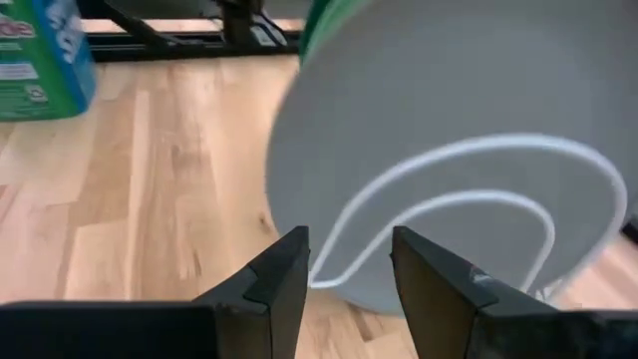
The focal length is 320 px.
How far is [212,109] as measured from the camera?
0.46 m

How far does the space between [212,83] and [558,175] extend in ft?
1.56

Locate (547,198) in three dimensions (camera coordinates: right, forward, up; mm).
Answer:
(140, 196, -11)

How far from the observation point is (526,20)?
0.16 m

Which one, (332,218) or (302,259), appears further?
(332,218)

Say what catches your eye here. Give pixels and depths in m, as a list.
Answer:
- blue-green canister (45,50): 0.348 m
- grey plate (449,131): 0.184 m

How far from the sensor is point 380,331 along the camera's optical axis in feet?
0.87

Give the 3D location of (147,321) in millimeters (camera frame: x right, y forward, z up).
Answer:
(-19, 34, -15)

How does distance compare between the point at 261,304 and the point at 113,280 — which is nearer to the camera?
the point at 261,304

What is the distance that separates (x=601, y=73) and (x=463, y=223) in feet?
0.36

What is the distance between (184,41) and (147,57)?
0.07m

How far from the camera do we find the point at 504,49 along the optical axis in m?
0.17

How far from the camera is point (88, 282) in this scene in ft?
0.88

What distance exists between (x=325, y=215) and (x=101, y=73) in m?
0.48

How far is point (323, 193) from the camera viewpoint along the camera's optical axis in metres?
0.21

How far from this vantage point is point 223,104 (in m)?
0.47

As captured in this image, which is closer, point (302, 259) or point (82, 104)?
point (302, 259)

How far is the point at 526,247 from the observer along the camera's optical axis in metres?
0.21
